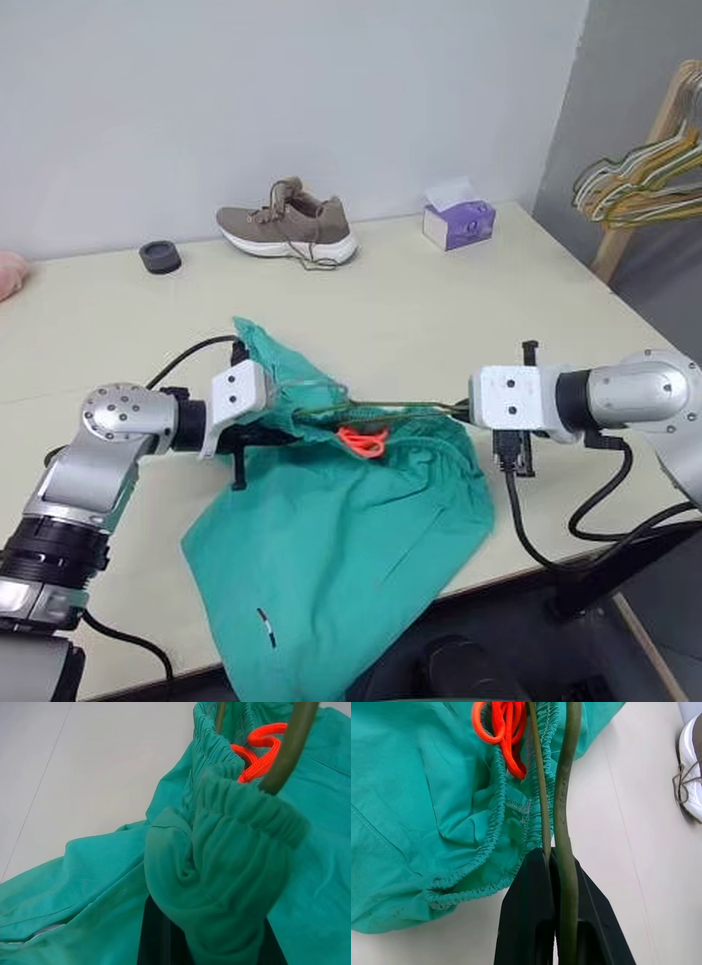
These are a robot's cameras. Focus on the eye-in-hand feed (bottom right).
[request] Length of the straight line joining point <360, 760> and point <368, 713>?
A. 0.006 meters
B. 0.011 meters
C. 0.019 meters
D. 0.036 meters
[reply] D
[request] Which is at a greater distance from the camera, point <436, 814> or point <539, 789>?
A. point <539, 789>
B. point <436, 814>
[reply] B
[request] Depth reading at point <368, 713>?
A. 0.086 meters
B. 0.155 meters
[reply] B
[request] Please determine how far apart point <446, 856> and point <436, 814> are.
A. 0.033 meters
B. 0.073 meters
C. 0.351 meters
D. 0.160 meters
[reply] A
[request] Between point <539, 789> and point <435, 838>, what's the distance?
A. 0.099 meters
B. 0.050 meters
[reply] A
